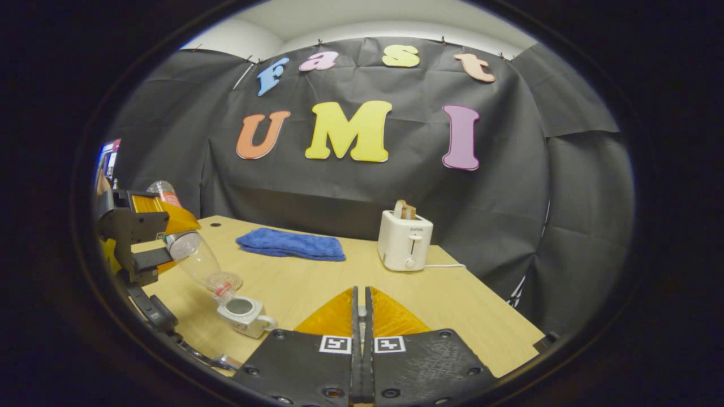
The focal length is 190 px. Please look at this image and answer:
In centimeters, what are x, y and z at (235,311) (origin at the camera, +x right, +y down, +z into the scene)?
(-16.1, 13.7, 17.7)

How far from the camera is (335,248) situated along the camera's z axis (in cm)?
57.7

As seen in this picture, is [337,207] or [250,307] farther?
[337,207]

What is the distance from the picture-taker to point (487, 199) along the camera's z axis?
524 millimetres

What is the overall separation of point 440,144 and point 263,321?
2.273 ft

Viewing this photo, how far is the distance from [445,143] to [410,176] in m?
0.185

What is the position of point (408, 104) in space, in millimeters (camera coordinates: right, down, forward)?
(190, -480, 544)

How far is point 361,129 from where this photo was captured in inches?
24.02

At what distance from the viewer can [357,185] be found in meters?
0.660

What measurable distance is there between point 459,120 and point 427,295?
62.7 centimetres

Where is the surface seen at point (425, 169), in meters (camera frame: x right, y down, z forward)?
(0.232, -0.195, 0.578)

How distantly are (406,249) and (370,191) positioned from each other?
292mm

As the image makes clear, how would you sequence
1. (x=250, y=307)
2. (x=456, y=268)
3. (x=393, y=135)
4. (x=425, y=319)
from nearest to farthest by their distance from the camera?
(x=250, y=307), (x=425, y=319), (x=456, y=268), (x=393, y=135)

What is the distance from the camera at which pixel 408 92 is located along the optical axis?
53.4 cm

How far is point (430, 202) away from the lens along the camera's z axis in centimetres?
61.5

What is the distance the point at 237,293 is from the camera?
28.0 cm

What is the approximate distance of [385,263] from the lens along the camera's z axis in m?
0.487

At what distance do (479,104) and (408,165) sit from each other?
0.423 m

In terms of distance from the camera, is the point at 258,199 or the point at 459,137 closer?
the point at 459,137

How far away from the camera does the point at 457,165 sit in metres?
0.533

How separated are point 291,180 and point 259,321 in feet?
2.099

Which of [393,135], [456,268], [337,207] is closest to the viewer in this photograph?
[456,268]
